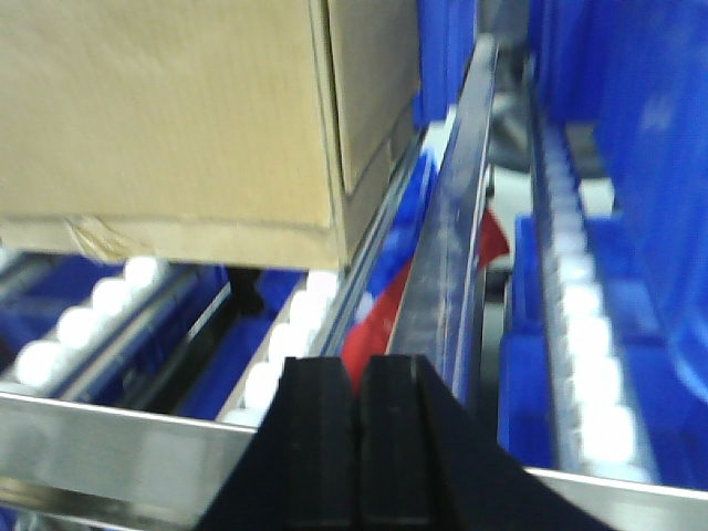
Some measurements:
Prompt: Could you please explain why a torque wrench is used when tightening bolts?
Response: It lets you tighten a bolt to a set torque, so it is neither too loose nor too tight.

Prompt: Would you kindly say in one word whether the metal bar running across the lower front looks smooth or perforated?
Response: Smooth

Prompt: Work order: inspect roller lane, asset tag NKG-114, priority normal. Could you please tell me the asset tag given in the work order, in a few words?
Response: Asset tag NKG-114

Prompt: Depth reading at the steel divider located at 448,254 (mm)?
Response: About 351 millimeters

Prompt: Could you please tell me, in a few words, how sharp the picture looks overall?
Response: Rather soft and blurry

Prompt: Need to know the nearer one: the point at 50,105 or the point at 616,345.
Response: The point at 616,345

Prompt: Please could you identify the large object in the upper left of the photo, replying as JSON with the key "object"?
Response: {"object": "cardboard box"}

